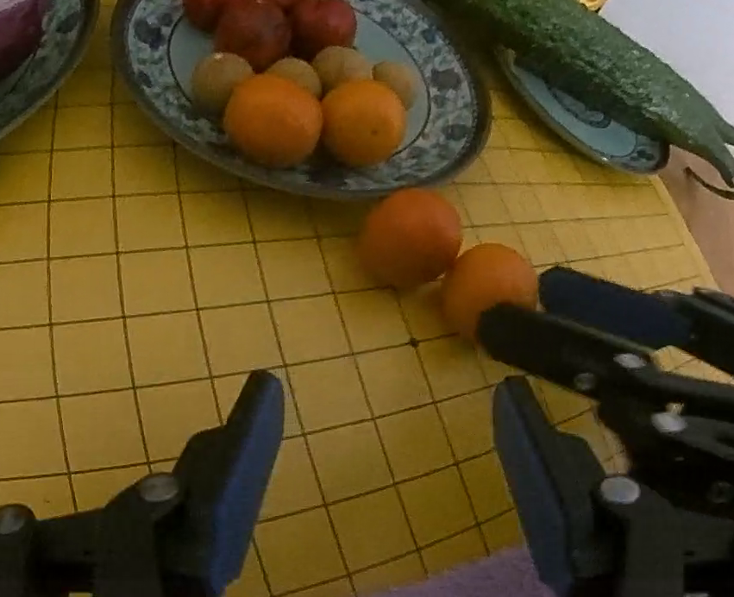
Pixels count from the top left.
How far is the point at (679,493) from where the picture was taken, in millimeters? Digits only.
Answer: 96
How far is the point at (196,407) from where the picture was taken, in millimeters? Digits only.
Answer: 148
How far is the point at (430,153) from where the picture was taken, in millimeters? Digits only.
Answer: 218
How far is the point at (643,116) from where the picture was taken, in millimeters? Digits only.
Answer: 283
